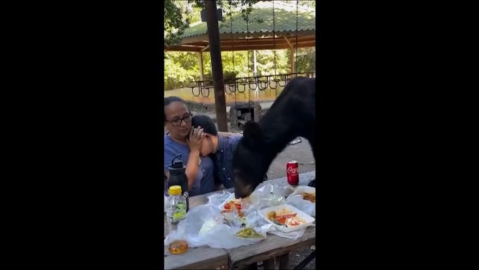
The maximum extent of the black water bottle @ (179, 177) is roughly 0.26 meters.
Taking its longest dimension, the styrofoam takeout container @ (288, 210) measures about 0.26 meters.
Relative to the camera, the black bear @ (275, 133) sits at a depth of 3.29 meters.
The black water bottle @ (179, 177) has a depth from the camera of 2.45 meters.
